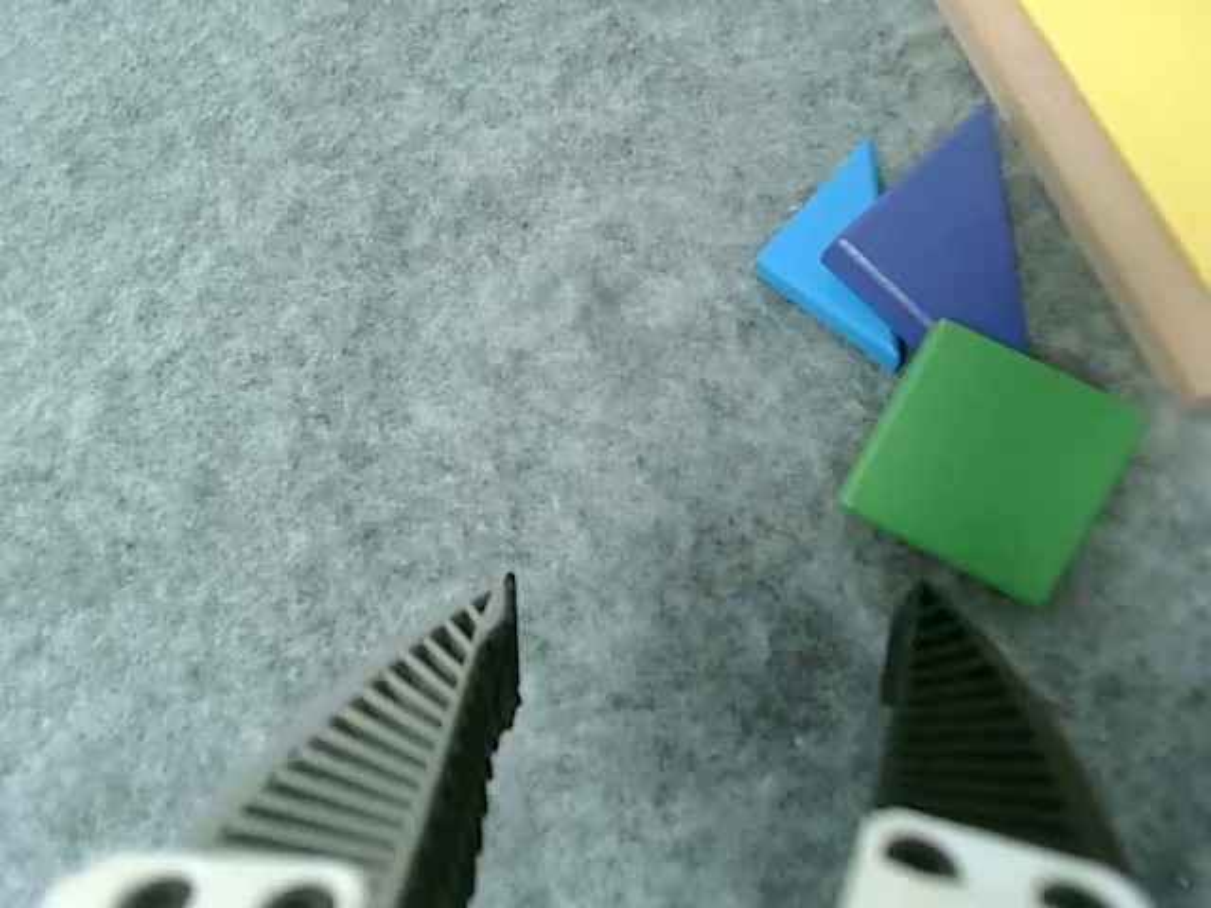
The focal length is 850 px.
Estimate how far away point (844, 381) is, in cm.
14.5
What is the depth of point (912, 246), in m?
0.137
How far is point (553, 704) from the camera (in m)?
0.142
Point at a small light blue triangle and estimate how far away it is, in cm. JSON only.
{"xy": [788, 263], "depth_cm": 14.8}
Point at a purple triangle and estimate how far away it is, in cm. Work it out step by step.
Position in the image: (928, 256)
Edges: (823, 256), (1010, 226)
Apparent span = √((1010 - 823)² + (256 - 226)²) = 189 px
Physical span ≈ 3.0 cm
Depth = focal length · physical span / apparent span = 850 · 3.0 / 189 = 13.5 cm
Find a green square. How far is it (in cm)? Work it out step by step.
Position in the image: (990, 464)
Edges: (941, 557), (1042, 364)
Apparent span = √((1042 - 941)² + (557 - 364)²) = 218 px
Physical span ≈ 3.1 cm
Depth = focal length · physical span / apparent span = 850 · 3.1 / 218 = 12.1 cm
